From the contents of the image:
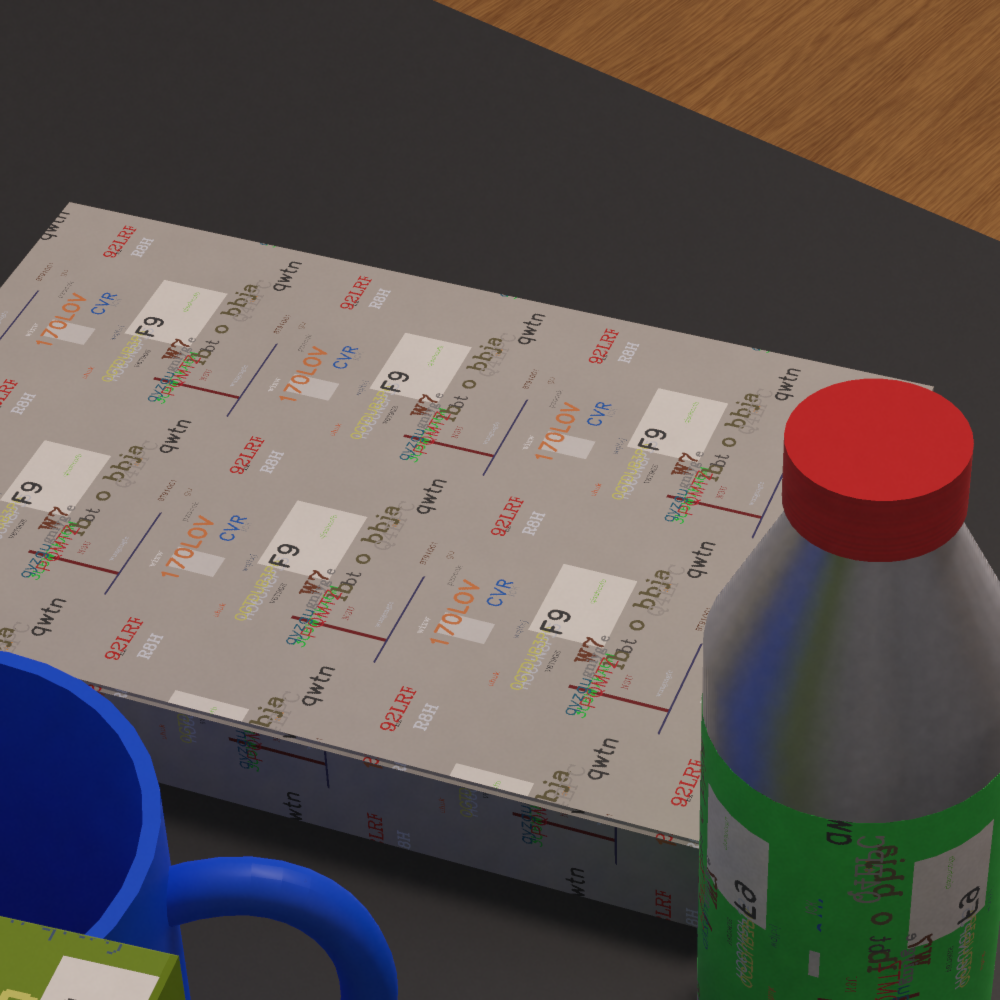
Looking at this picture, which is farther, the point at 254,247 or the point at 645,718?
the point at 254,247

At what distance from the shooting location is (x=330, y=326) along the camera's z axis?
2.402 ft

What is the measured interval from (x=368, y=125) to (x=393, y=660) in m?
0.227

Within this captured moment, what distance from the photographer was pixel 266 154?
0.826m

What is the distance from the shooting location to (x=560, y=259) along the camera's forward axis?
788 mm

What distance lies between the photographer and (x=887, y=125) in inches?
96.83

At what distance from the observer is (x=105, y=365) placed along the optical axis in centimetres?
72.4

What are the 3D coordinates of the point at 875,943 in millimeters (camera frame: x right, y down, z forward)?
(64, 76, 545)

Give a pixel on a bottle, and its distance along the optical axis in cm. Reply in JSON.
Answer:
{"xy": [855, 721], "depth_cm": 51.4}

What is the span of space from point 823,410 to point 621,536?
168 millimetres

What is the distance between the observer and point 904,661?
1.676 feet

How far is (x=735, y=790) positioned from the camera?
0.536m

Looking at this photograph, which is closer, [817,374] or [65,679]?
[65,679]

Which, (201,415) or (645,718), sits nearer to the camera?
(645,718)

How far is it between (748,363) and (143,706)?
165mm

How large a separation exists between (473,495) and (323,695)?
0.067m

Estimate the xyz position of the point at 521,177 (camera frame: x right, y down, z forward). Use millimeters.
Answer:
(6, -83, 815)

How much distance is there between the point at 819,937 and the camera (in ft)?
1.790
